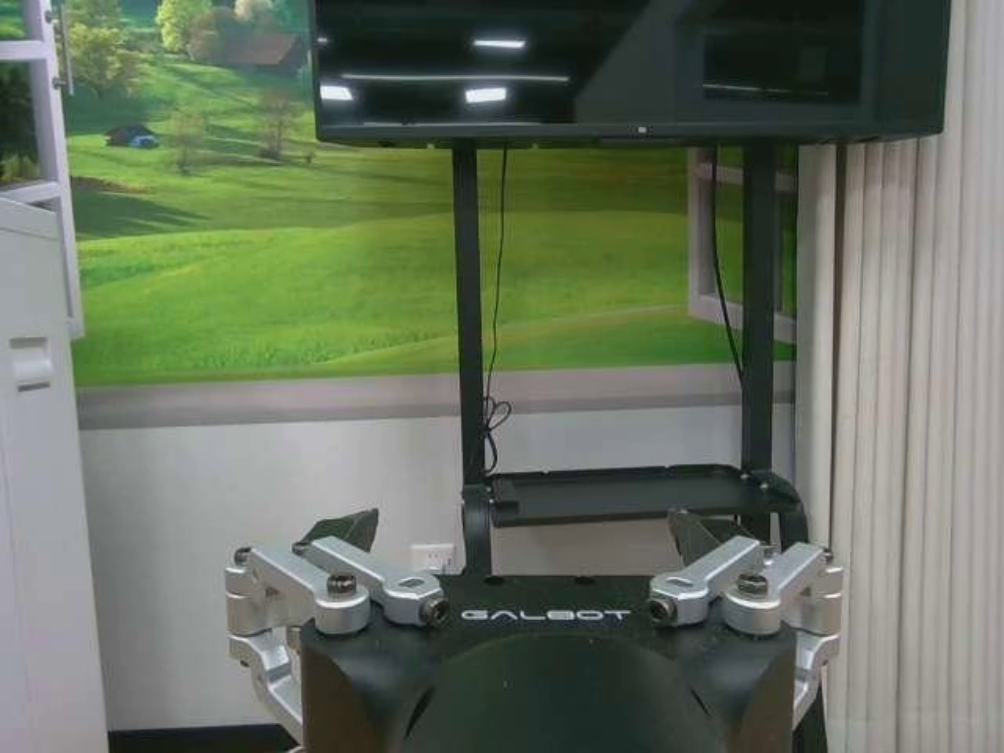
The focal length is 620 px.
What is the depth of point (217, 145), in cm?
113.5
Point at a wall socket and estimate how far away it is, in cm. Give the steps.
Position in the image: (430, 557)
Endpoints: (411, 558), (454, 558)
Size in pixels = 454 − 411 = 43 px
Real size ≈ 8.4 cm
Distance from the camera = focal length × real size / size in pixels = 620 × 8.4 / 43 = 121.1 cm
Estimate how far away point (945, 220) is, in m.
1.047
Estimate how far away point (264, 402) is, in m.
1.188
